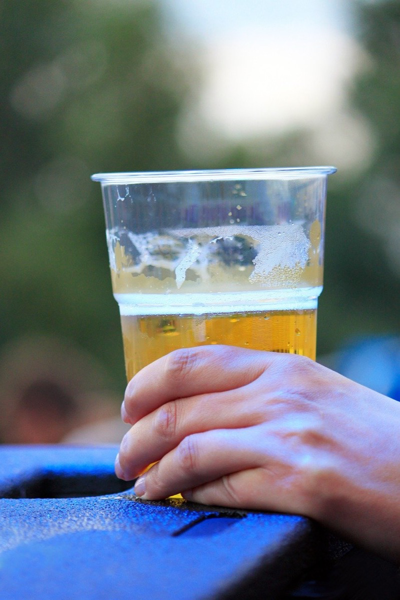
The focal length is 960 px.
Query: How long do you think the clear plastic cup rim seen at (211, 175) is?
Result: 95 millimeters.
